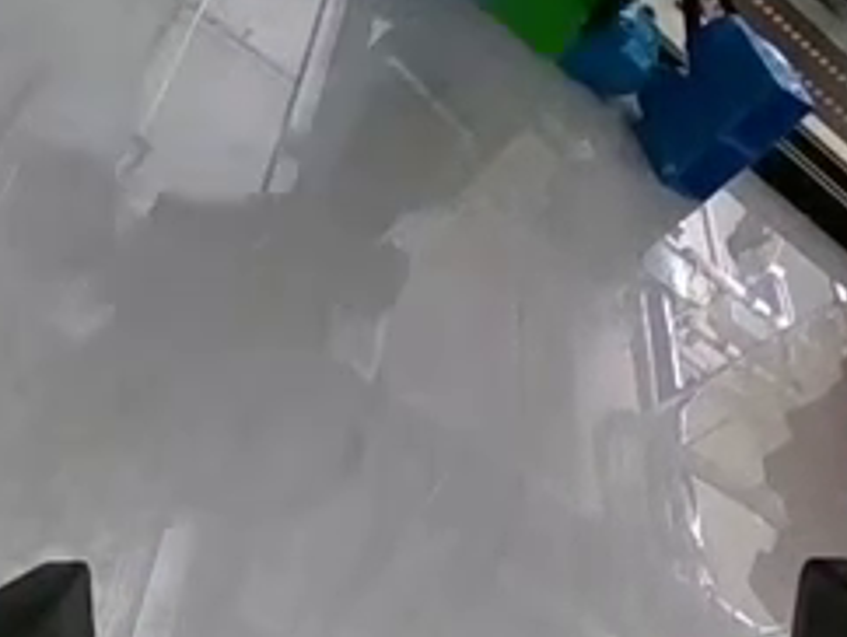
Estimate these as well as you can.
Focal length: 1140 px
Ignore everything else; how wide is the blue block seen at <726, 110> (m)? Approximately 0.069 m
